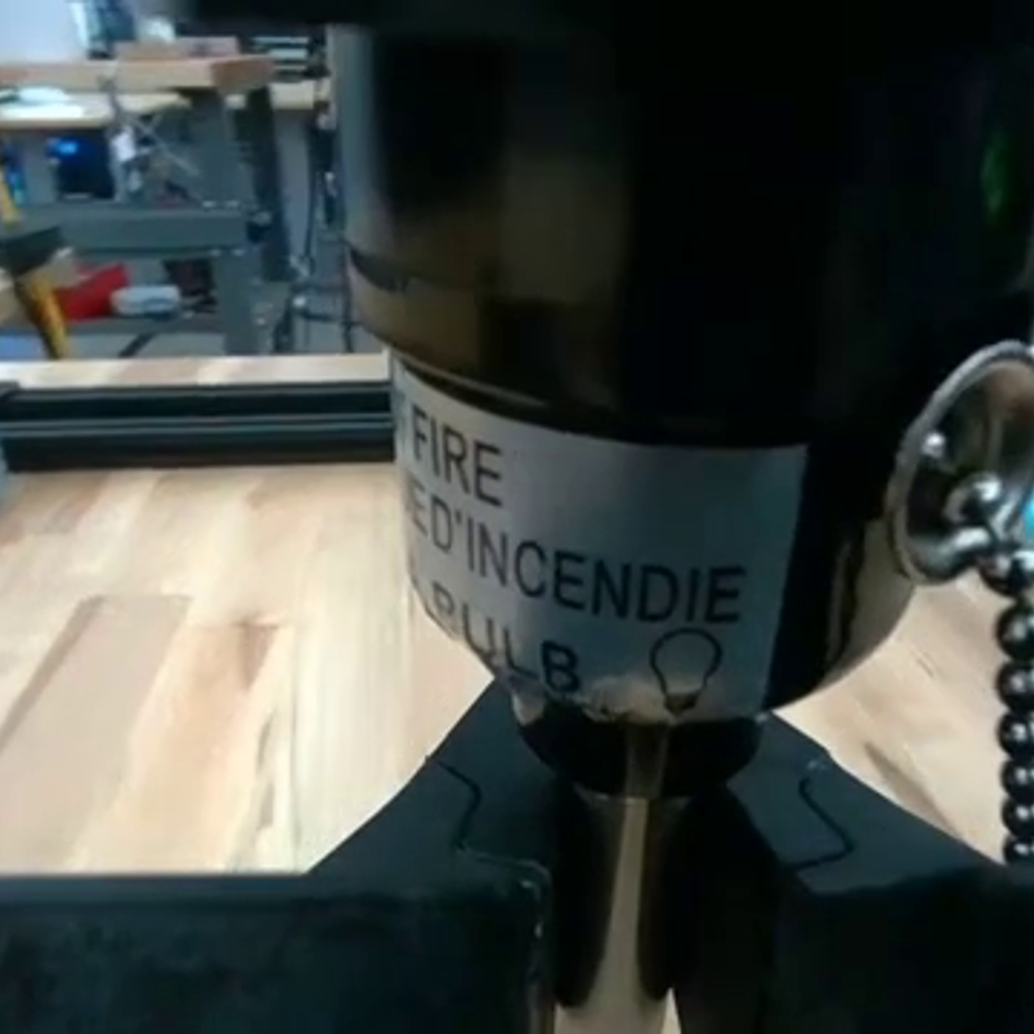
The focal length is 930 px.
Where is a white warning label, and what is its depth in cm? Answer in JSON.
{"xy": [598, 547], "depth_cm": 6.1}
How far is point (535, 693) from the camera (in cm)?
6.8
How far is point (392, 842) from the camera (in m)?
0.06
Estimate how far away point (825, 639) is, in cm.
6.4
